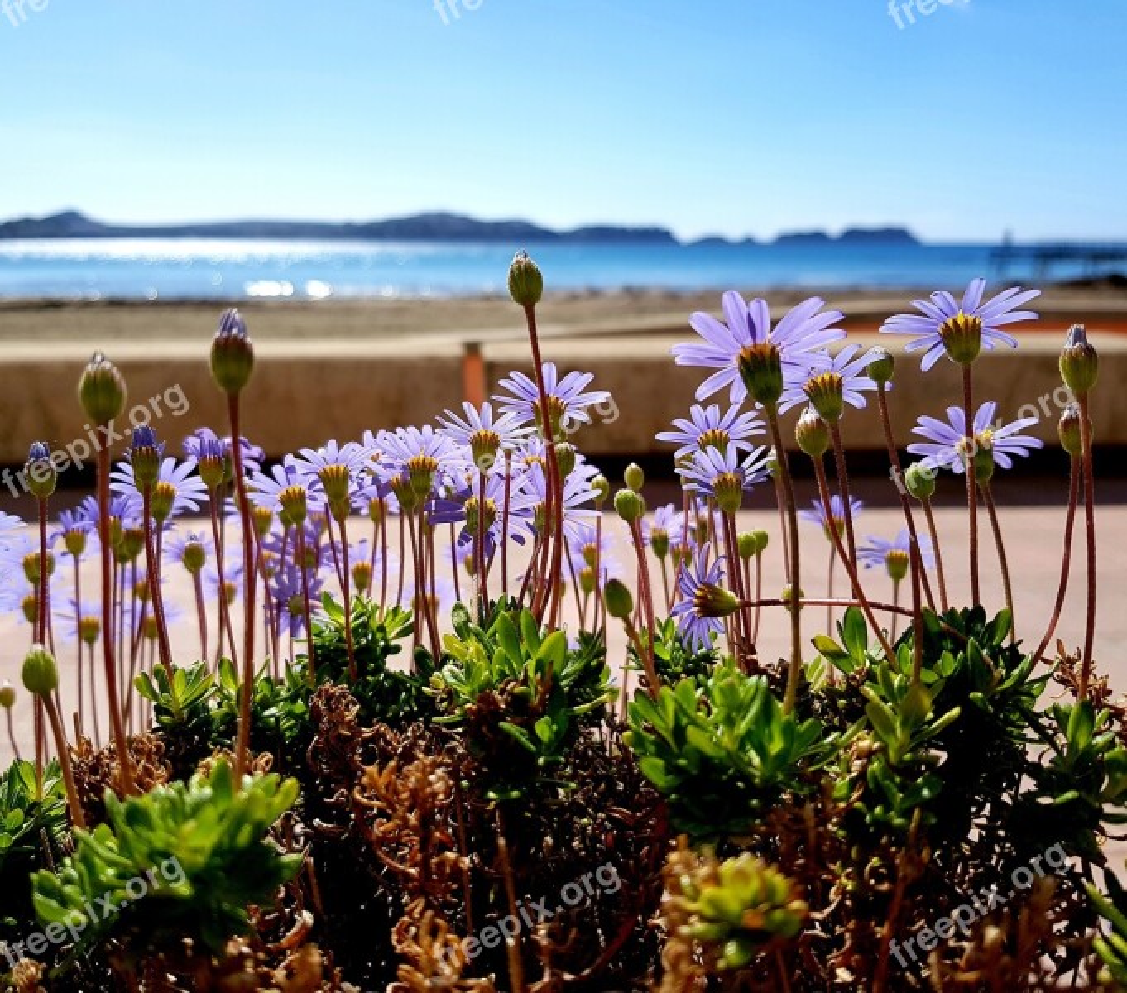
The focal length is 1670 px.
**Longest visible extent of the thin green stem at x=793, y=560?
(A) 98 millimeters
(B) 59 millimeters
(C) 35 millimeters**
(B)

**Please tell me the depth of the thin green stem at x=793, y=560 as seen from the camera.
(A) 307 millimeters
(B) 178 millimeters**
(A)

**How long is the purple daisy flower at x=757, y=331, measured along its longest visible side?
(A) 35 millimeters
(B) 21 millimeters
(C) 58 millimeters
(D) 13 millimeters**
(A)

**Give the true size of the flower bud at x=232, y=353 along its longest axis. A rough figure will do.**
16 millimeters

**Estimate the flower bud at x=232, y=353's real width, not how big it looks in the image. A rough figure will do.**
8 millimeters

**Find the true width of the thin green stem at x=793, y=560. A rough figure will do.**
2 millimeters

